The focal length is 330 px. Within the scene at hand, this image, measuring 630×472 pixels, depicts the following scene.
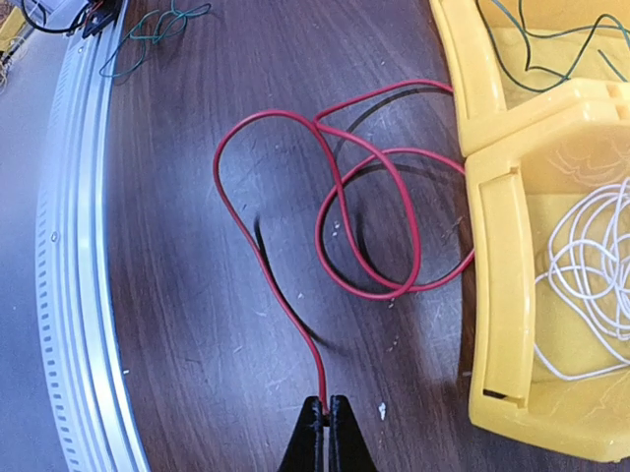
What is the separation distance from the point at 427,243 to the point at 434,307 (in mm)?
33

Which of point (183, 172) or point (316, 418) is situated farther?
point (183, 172)

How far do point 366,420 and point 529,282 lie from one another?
108 mm

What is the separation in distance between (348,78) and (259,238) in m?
0.118

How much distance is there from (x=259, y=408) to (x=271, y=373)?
0.95 inches

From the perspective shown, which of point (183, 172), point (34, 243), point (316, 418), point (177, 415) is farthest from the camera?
point (34, 243)

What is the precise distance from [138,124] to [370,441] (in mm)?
296

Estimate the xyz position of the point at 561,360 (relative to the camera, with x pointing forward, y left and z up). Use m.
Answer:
(0.130, -0.122, -0.064)

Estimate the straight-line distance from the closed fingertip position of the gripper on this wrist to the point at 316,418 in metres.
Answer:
0.014

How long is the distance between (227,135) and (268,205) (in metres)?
0.061

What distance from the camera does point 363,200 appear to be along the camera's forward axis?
18.2 cm

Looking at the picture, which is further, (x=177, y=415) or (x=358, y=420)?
(x=177, y=415)

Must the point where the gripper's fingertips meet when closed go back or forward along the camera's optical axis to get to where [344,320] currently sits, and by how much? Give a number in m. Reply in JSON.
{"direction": "forward", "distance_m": 0.080}

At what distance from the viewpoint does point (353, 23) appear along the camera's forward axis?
21.1 cm

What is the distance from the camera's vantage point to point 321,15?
0.221m

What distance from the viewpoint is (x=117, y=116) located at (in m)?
0.267

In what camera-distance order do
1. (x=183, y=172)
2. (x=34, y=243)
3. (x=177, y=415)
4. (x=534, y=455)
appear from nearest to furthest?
1. (x=534, y=455)
2. (x=177, y=415)
3. (x=183, y=172)
4. (x=34, y=243)

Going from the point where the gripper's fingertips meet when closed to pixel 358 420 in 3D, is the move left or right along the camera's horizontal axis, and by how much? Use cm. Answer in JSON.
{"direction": "right", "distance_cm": 1.9}

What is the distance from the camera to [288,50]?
22.0 centimetres

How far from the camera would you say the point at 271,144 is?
0.207 metres

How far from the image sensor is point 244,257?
0.195 metres

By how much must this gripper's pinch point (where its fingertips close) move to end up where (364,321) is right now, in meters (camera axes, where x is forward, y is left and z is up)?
(0.076, -0.022, 0.009)

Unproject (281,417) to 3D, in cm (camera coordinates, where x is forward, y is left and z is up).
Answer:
(16.9, 2.2, -10.4)

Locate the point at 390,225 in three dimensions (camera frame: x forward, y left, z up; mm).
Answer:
(175, -37, 4)

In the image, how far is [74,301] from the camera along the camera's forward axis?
9.28 inches

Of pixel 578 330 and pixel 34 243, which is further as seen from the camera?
pixel 34 243

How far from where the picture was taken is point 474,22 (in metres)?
0.135
